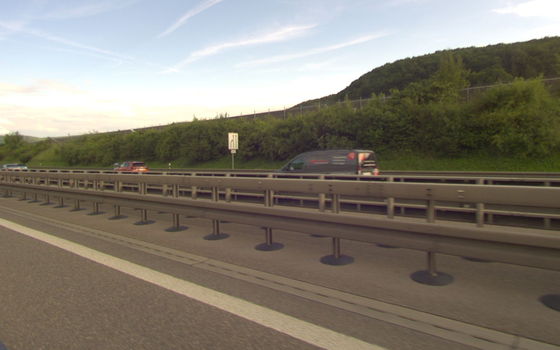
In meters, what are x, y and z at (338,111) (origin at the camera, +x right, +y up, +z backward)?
(5.59, 5.94, -34.94)

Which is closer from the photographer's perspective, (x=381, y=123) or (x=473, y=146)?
(x=473, y=146)

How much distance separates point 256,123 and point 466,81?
21380 millimetres

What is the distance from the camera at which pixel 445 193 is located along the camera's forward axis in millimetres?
4061

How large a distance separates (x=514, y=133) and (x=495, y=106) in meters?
2.95

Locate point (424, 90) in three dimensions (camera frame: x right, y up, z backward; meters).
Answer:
(12.37, 7.08, -31.16)

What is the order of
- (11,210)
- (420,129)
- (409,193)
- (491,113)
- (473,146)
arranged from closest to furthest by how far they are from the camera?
(409,193) < (11,210) < (491,113) < (473,146) < (420,129)

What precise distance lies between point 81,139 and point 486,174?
278ft

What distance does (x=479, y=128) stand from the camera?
26.0 metres

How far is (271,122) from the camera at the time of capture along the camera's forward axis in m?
41.3

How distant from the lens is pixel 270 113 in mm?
47247

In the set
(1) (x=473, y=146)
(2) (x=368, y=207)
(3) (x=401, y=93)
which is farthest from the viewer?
(3) (x=401, y=93)

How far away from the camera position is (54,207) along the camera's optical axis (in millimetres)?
12337

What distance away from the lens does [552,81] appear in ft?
96.1

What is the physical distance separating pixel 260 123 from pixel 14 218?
104 feet

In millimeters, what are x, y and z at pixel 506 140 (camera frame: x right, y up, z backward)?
(14877, 2220, -23980)

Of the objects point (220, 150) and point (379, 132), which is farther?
point (220, 150)

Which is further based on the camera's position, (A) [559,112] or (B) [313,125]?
(B) [313,125]

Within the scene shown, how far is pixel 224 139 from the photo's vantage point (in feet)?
137

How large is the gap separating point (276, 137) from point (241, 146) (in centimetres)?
408

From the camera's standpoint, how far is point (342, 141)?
31.4 meters

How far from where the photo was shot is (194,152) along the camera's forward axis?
4252 cm

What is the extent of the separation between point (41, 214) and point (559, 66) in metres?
34.1
